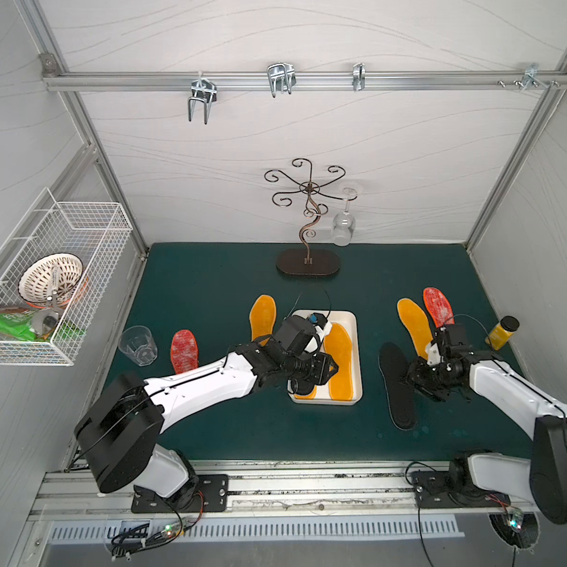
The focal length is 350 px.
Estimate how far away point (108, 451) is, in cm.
43.3
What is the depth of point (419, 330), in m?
1.019
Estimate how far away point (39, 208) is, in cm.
76.2
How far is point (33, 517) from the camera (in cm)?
72.7
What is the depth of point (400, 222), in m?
1.207
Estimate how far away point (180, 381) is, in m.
0.495
